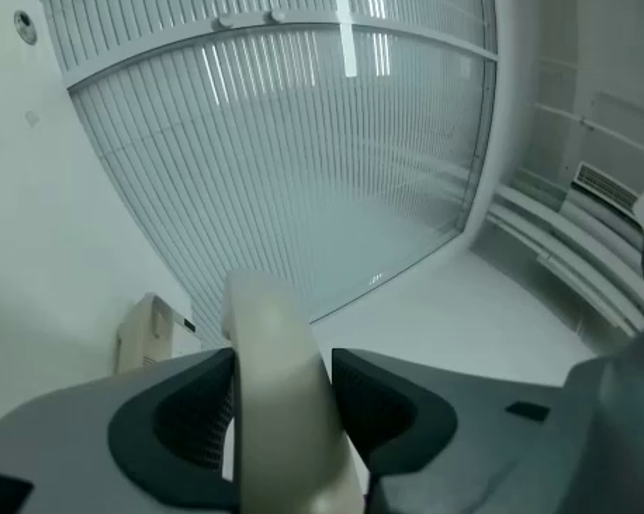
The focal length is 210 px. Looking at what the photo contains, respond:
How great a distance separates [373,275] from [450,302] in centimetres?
56.0

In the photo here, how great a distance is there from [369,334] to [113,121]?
48.19 inches

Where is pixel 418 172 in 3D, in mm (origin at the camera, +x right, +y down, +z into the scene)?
(414, -352, 840)

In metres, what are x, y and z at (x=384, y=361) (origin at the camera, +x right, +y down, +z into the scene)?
(0.023, 0.038, 0.073)

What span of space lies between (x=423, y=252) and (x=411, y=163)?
0.680 meters

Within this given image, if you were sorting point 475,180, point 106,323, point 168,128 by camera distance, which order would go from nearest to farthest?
point 106,323 → point 168,128 → point 475,180

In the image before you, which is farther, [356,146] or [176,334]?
[356,146]

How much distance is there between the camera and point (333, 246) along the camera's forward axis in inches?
32.26

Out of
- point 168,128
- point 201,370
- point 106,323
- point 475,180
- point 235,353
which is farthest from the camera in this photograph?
point 475,180

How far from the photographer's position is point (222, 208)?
50.2 cm

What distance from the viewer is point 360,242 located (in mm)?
893

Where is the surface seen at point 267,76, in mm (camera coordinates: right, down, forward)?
(-108, -407, 374)

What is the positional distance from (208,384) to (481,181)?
1.580m

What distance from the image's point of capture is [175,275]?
0.524 metres

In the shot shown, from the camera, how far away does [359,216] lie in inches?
31.46

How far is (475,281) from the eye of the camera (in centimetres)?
136.3

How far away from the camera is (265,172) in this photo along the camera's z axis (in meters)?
0.509

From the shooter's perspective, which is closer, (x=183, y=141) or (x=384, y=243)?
(x=183, y=141)

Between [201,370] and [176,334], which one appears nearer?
[201,370]

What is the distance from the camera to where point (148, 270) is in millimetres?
371

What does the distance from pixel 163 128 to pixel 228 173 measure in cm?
18.2

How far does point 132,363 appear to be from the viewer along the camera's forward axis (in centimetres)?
16.6

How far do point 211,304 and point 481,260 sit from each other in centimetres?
185.5
